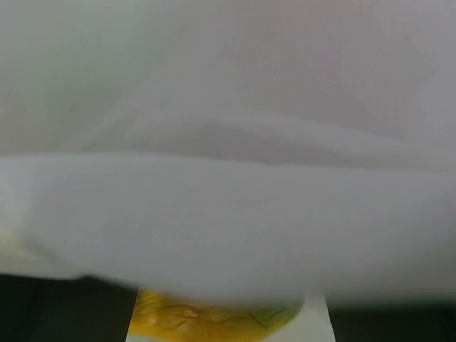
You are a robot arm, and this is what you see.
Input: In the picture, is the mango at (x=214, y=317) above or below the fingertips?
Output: below
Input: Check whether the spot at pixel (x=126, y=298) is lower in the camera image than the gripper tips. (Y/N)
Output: Y
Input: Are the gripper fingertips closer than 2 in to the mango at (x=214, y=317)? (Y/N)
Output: N
